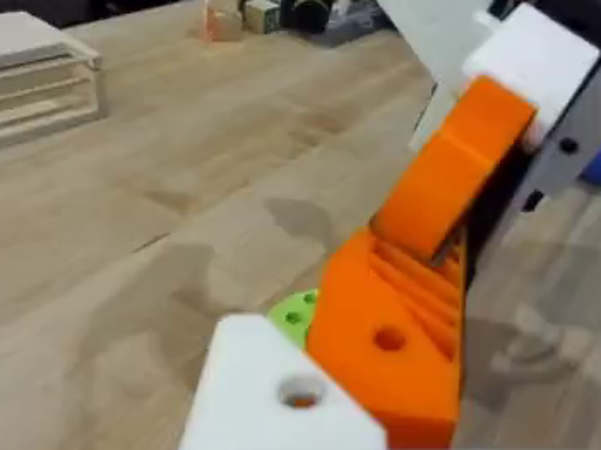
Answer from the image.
**Can you tell how far point (213, 120) is from the camera? I need it in inches. Return JSON.**
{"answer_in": 22.3}

**If I'm looking through this camera, how far away is the holder seen at (295, 315)? I need it in inches. Return JSON.**
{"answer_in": 14.2}

**What distance separates point (581, 201) from the camera? I need it in inches. Return JSON.**
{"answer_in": 20.9}

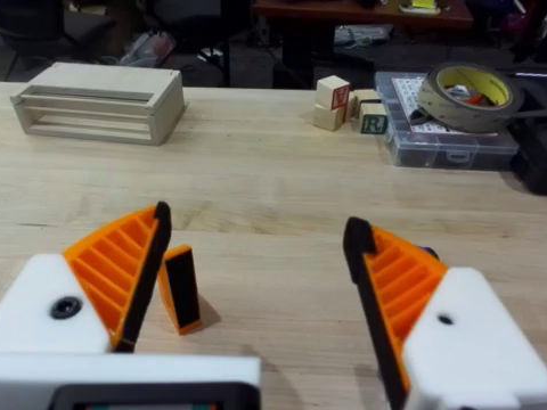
**Can you tell how far point (16, 85) is from the camera? I need it in inches. Return JSON.**
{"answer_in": 24.7}

**If I'm looking through this camera, how far away is point (372, 210)? I need it in inches. Return JSON.**
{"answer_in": 17.0}

**What distance separates point (512, 199) from the camera? I need it in inches. Return JSON.**
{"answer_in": 17.8}

